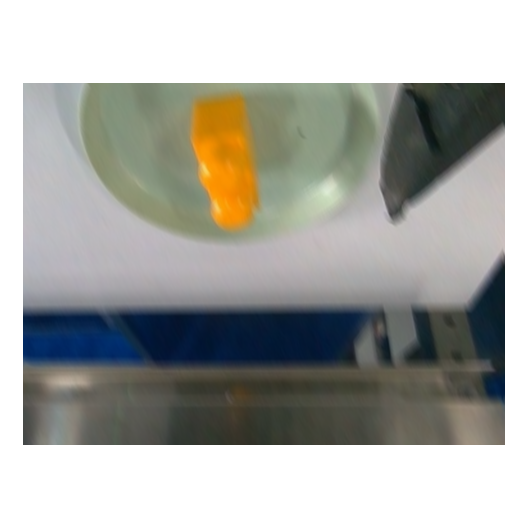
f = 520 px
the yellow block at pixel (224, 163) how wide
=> Best guess: 33 millimetres.
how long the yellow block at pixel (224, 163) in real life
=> Looks like 77 millimetres.
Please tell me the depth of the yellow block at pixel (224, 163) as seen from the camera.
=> The depth is 283 millimetres.
